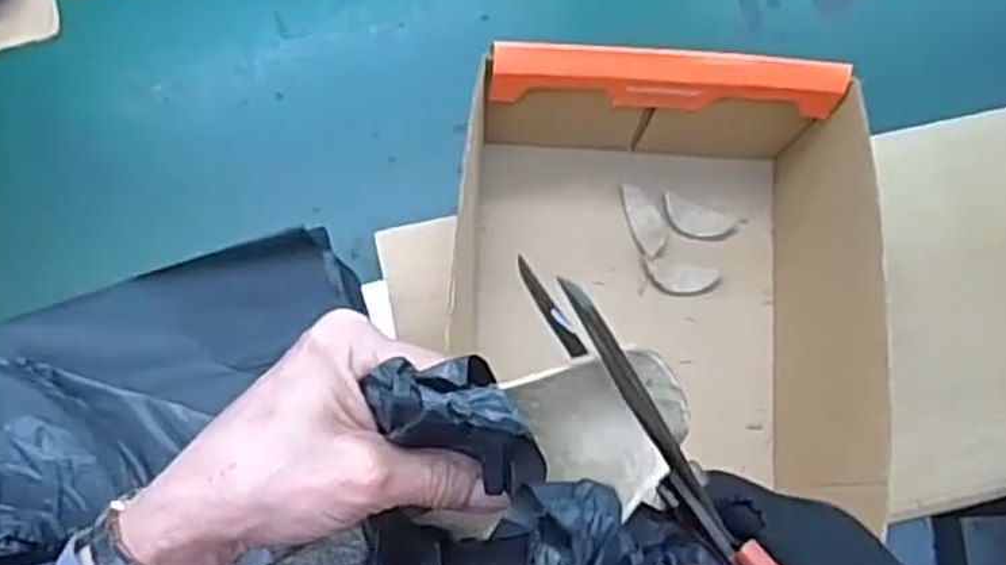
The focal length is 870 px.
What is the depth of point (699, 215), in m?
0.544
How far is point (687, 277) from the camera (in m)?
0.541
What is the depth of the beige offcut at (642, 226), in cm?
54.5
